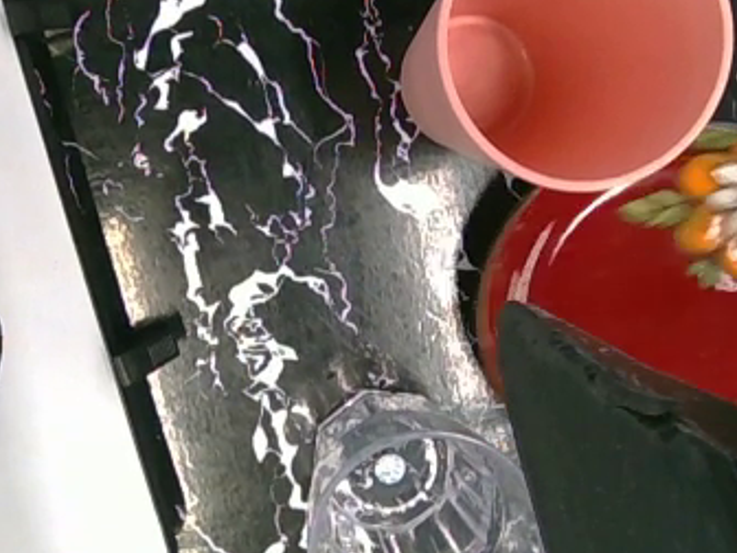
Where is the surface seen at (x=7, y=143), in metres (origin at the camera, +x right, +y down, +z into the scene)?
(-0.139, -0.051, 0.314)

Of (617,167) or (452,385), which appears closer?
(617,167)

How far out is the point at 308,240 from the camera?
37.6cm

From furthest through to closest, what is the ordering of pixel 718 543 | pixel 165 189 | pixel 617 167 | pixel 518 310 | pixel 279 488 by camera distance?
pixel 279 488 → pixel 165 189 → pixel 617 167 → pixel 518 310 → pixel 718 543

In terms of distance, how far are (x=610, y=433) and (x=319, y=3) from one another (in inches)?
11.52

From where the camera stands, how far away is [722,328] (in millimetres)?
388

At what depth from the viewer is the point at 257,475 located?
38.7 centimetres

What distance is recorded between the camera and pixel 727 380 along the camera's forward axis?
1.284 ft

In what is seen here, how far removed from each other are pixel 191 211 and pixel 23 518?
0.462 feet

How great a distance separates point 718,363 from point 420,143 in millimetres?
159

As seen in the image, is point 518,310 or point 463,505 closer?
point 518,310

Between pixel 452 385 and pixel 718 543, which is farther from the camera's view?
pixel 452 385

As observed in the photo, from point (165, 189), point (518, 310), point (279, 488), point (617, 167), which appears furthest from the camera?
point (279, 488)

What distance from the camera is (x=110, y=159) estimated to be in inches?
14.10

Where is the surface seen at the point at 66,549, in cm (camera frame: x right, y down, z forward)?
(-11.2, 10.2, 31.5)

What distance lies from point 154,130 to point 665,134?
8.06 inches

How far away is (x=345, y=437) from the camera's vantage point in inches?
14.55

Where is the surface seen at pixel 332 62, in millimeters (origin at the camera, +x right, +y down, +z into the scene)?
(-16, -93, 368)

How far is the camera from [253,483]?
387 mm

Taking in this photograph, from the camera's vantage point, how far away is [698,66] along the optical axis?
10.54 inches

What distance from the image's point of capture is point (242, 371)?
0.380 m

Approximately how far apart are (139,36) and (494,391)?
222mm

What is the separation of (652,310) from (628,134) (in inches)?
4.94
